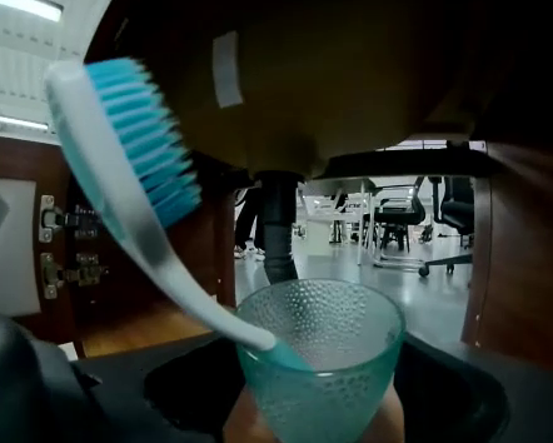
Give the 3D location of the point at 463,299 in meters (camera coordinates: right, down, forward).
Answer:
(0.759, 0.323, 0.501)

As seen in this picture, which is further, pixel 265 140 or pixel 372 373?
pixel 265 140

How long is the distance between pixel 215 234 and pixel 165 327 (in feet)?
0.858

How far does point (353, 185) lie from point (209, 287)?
4.857 ft

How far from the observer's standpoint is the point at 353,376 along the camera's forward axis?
0.171 feet

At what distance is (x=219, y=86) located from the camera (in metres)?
0.141

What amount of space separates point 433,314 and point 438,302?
0.467 ft

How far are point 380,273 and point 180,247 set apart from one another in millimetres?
1138

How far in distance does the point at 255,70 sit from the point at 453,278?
1327 mm

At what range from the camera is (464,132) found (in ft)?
0.693

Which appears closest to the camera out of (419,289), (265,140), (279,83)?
(279,83)

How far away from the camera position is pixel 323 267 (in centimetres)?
132.5

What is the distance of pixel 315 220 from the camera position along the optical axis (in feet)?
6.284

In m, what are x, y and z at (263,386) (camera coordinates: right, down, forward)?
(-0.009, 0.064, 0.060)

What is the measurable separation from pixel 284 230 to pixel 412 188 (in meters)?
1.390

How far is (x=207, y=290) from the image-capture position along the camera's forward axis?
452 mm

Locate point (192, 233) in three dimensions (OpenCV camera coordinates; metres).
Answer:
(-0.192, 0.025, 0.428)

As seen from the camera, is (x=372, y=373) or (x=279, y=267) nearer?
(x=372, y=373)

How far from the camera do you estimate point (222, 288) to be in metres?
0.491

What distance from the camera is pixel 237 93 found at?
0.466 feet

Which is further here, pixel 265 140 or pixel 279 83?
pixel 265 140

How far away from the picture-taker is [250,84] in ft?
0.446

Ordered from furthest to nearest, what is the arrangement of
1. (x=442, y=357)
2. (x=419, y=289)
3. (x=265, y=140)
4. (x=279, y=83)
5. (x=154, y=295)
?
(x=419, y=289) > (x=154, y=295) > (x=265, y=140) > (x=279, y=83) > (x=442, y=357)
